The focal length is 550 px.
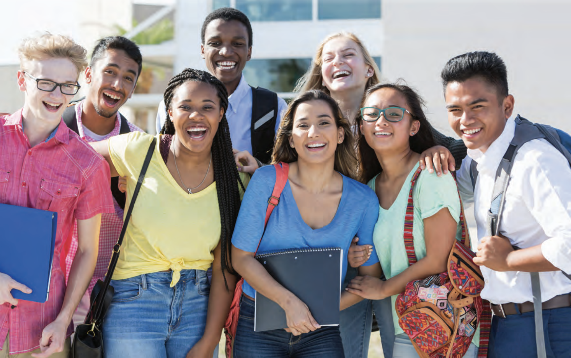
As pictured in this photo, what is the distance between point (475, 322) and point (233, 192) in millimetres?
1658

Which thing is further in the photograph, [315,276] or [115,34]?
[115,34]

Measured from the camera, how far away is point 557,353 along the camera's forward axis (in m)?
3.02

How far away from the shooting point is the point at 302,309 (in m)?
3.21

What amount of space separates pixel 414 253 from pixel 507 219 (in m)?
0.58

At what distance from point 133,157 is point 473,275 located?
2.14 m

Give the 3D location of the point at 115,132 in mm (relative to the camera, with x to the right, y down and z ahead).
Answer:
(-1360, -369, 4430)

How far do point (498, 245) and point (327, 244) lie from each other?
0.98m

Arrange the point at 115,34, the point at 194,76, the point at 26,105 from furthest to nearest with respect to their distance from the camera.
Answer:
the point at 115,34 > the point at 194,76 > the point at 26,105

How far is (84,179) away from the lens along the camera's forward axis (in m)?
3.07

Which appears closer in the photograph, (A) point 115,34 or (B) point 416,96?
(B) point 416,96

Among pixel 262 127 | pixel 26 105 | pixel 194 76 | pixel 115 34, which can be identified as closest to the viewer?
pixel 26 105

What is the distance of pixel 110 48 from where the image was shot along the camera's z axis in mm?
4473

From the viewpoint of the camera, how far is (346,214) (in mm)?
3443

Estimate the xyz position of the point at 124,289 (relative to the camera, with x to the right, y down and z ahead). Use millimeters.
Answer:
(-939, 640, 3219)

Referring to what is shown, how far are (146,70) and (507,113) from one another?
60.5 feet

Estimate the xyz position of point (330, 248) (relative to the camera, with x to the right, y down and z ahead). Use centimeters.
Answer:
(27, 41, 327)

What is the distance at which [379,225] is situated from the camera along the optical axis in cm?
349

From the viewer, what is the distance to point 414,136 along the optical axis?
3.80 m

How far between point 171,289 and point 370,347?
373 cm

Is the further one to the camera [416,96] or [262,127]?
[262,127]

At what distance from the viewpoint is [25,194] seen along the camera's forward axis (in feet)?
9.57

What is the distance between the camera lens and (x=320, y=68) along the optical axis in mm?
4934
